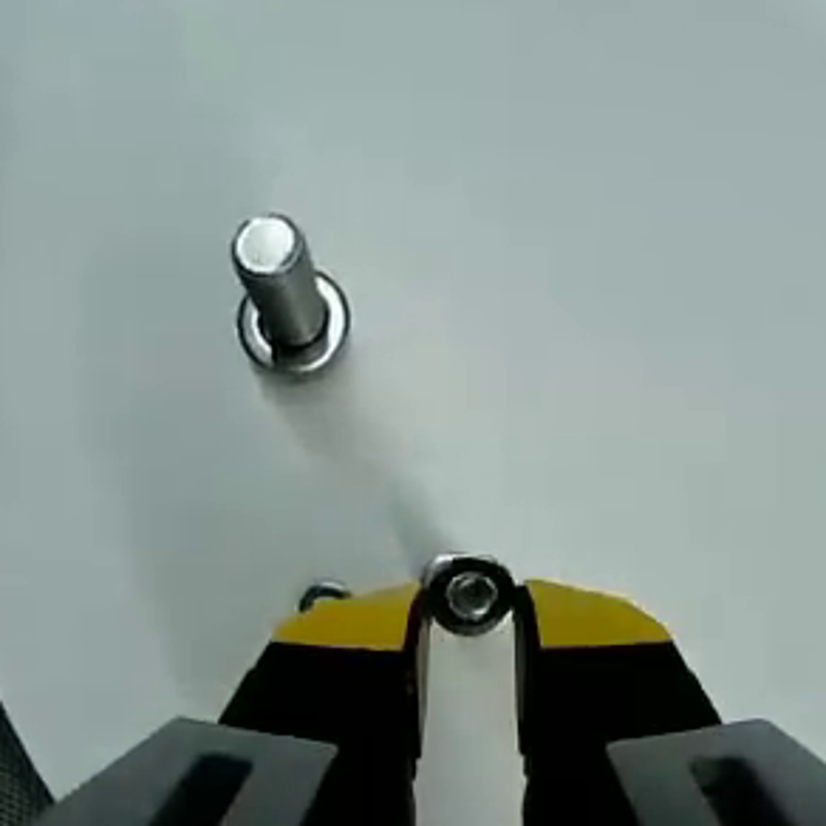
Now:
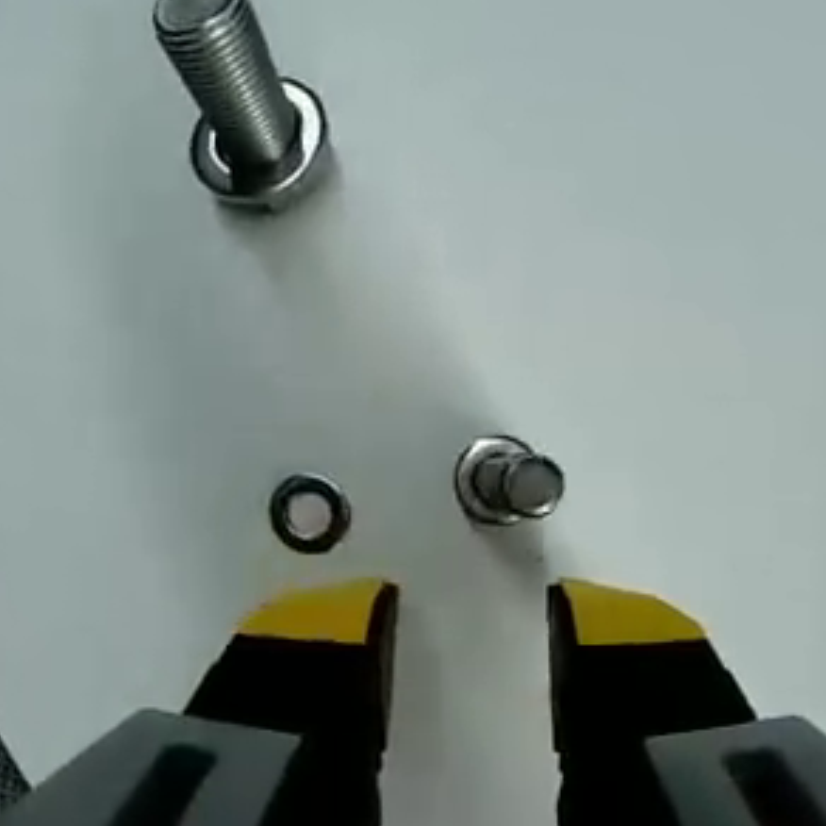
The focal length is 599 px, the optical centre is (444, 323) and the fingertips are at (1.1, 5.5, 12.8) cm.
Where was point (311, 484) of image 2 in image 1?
[329, 591]
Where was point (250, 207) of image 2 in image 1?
[280, 372]
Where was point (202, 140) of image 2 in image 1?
[246, 315]
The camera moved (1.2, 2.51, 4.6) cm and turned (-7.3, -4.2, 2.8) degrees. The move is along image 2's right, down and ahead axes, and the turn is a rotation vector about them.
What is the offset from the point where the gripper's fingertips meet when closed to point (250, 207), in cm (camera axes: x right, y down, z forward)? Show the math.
Same point in image 1: (280, 372)
Lens distortion: too large to triangulate
Depth by eye ≈ 15.5 cm
Right of the camera ≈ -5.3 cm
Down from the camera ≈ -3.2 cm
Offset = (right, down, depth) - fingertips = (-5.3, -3.2, 15.5) - (1.1, 5.5, 12.8) = (-6.4, -8.7, 2.7) cm
Between the fingers? no
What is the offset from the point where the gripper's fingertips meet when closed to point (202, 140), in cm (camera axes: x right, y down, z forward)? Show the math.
Same point in image 1: (246, 315)
Lens distortion: too large to triangulate
Depth by eye ≈ 14.3 cm
Right of the camera ≈ -6.4 cm
Down from the camera ≈ -4.8 cm
Offset = (right, down, depth) - fingertips = (-6.4, -4.8, 14.3) - (1.1, 5.5, 12.8) = (-7.5, -10.3, 1.5) cm
Between the fingers? no
